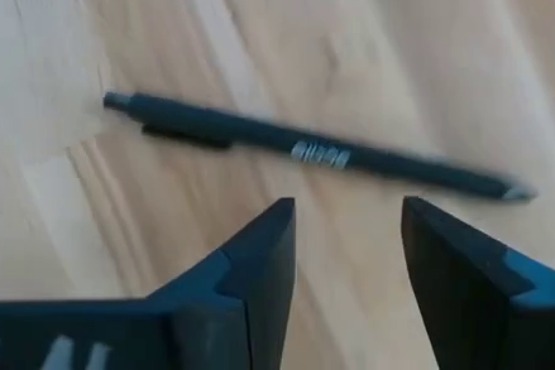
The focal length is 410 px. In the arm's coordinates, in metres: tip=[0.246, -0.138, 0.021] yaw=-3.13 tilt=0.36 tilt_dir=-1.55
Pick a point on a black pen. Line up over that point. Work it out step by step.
Black pen: pixel (314, 152)
Going straight down, the gripper lands at: (345, 195)
Offset right in the image ≈ -0.011 m
Offset up in the image ≈ 0.015 m
Image right, in the arm's axes = (cos(yaw), sin(yaw)) = (cos(-3.13), sin(-3.13)) = (-1.000, -0.012)
Image up, in the arm's axes = (-sin(yaw), cos(yaw)) = (0.012, -1.000)
Move = offset right * image right + offset up * image up = -0.011 * (-1.000, -0.012) + 0.015 * (0.012, -1.000) = (0.011, -0.015) m
Target = tip + move = (0.246, -0.138) + (0.011, -0.015) = (0.257, -0.153) m
Distance to move = sqrt(0.011^2 + (-0.015)^2) = 0.019 m
Lined up already (within 0.02 m)? 0.019 < 0.02, so yes
